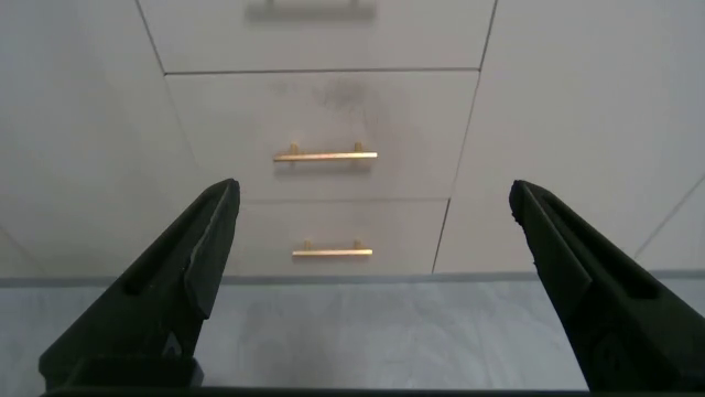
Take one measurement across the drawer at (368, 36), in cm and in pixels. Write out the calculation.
Physical span ~ 39.6 cm
Edges: (152, 36), (486, 36)
Span in the image = 486 - 152 = 334 px
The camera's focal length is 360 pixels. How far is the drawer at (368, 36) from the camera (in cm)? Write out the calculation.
Depth = focal length * physical span / span in the image = 360 * 39.6 / 334 = 42.7 cm
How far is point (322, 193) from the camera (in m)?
0.613
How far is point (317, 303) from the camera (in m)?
0.766
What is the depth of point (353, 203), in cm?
63.3
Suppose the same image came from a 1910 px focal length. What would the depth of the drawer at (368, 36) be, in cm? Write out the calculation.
Depth = focal length * physical span / span in the image = 1910 * 39.6 / 334 = 226.5 cm
